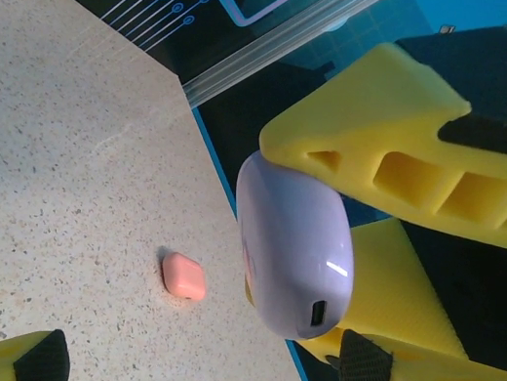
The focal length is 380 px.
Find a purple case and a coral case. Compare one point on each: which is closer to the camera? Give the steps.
Purple case: pixel (295, 248), depth ≈ 7.8 cm
Coral case: pixel (184, 275), depth ≈ 37.4 cm
Comparison: 7.8 < 37.4
Closer: purple case
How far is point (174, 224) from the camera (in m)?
0.449
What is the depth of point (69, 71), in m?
0.383
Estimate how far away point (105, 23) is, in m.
0.515
